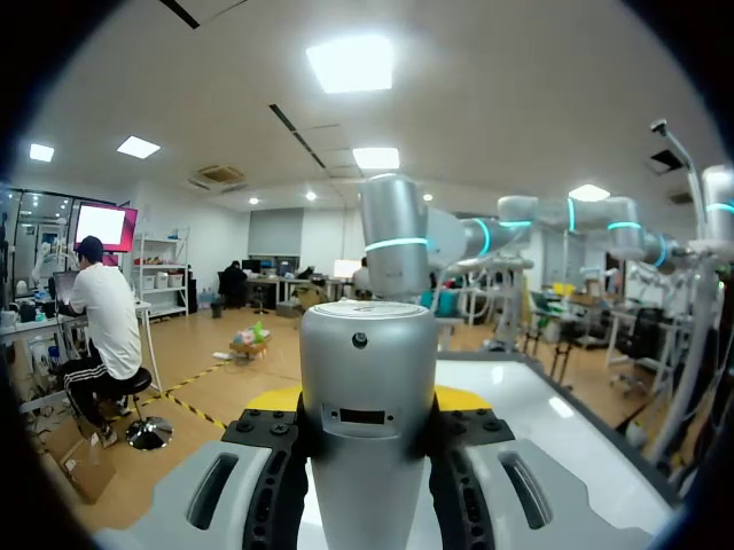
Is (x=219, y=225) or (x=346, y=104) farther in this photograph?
(x=219, y=225)

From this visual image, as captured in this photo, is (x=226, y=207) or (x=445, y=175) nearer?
(x=445, y=175)

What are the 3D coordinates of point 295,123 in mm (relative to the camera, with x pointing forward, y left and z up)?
(2148, 853, 1766)

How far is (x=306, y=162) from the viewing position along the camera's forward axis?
3230 mm

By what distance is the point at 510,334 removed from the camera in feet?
6.82

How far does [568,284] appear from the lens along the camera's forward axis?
365.0 cm

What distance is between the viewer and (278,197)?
4597 millimetres

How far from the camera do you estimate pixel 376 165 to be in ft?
11.00

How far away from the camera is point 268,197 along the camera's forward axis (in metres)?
4.57

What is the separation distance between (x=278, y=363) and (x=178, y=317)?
9.324 ft

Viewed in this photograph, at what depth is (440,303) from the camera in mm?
1664

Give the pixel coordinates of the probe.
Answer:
(367, 425)

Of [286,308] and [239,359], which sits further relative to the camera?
[286,308]

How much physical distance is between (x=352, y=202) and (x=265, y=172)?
6.676ft

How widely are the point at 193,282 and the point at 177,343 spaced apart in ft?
6.96

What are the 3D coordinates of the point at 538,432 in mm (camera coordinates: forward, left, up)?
(309, -308, -278)

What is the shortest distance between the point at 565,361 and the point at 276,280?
530.3cm

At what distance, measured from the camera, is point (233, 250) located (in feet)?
17.02
